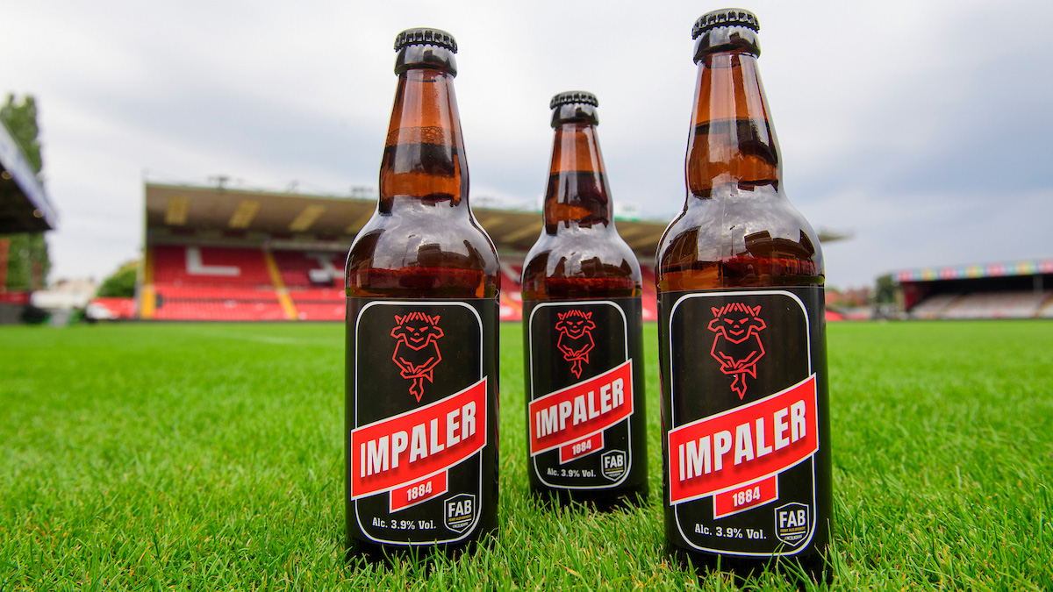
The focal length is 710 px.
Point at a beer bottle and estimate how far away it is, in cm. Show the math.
Pixel: (741, 334)
Endpoints: (727, 10), (748, 570)
Span in the image = sqrt((748 - 727)**2 + (570 - 10)**2) = 560 px
Actual span ~ 25.1 cm
Depth = focal length * actual span / span in the image = 710 * 25.1 / 560 = 31.8 cm
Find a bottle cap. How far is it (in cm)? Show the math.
Pixel: (725, 20)
Endpoints: (691, 27), (756, 17)
Span in the image = sqrt((756 - 691)**2 + (27 - 17)**2) = 66 px
Actual span ~ 3.0 cm
Depth = focal length * actual span / span in the image = 710 * 3.0 / 66 = 32.3 cm
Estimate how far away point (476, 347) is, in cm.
32.5
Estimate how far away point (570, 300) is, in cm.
35.0
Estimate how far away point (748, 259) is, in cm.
31.6
